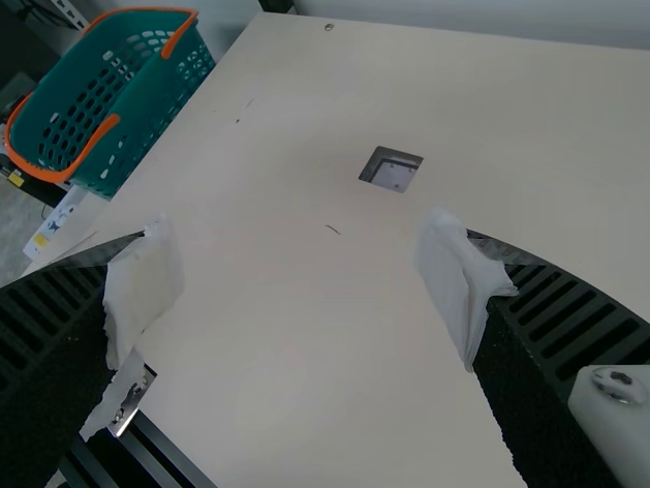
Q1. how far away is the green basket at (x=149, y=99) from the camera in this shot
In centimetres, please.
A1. Approximately 64.9 centimetres.

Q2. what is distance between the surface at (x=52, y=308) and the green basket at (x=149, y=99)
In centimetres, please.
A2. roughly 66.3 centimetres

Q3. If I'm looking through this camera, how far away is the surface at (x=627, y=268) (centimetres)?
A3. 34.5 centimetres.

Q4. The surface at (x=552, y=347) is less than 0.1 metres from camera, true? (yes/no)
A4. Yes.

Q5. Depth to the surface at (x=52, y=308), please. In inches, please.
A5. The surface at (x=52, y=308) sits about 3.1 inches away.

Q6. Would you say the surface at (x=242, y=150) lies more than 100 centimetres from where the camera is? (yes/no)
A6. No.

